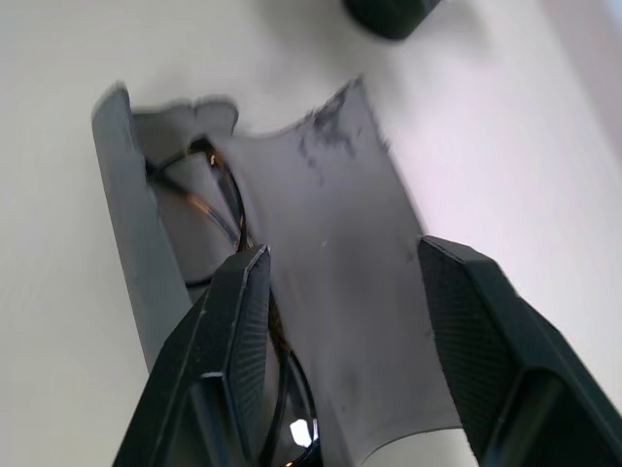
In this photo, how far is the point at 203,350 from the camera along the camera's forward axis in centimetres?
6.2

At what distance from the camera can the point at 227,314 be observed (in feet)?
0.221

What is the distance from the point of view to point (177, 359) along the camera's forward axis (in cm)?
6.2

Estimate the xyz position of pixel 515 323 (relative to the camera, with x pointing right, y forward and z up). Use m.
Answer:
(0.034, 0.062, -0.015)

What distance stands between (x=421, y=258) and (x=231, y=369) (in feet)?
0.194

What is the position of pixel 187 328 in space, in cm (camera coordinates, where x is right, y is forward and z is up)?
(-2.1, 6.6, -1.7)

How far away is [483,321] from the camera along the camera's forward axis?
66mm

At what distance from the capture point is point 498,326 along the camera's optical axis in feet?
0.204

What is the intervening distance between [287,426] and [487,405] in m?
0.109

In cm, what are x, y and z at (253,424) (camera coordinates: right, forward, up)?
(-1.0, 7.2, -3.6)

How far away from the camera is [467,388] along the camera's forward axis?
72 millimetres

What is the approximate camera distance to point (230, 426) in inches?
2.51

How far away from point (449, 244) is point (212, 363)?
2.30 inches

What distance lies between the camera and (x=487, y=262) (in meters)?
0.075

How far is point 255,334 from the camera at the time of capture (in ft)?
0.251
